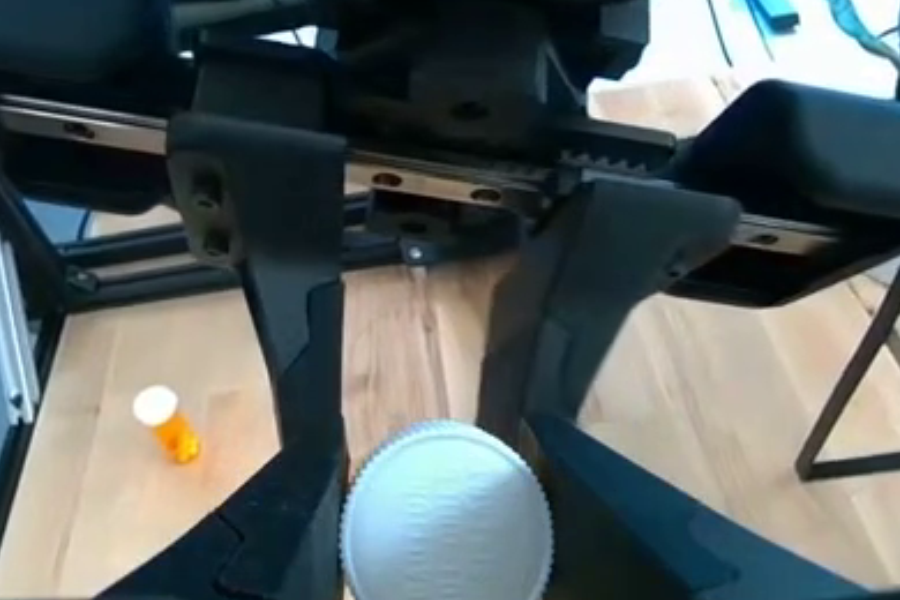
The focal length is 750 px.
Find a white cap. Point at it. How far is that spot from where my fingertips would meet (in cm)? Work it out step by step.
Where the fingertips would meet: pixel (442, 445), depth ≈ 10.9 cm
White cap: pixel (444, 525), depth ≈ 8.8 cm
Ahead = object depth − fingertip depth = 8.8 − 10.9 = -2.1 cm
Right of the fingertips ≈ -0.2 cm
Down from the fingertips ≈ 0.6 cm
Straight-line distance = √(ahead² + right² + down²) = √((-2.1)² + (-0.2)² + 0.6²) = 2.2 cm
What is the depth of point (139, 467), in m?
0.522
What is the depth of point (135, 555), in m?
0.480
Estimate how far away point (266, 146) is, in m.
0.128
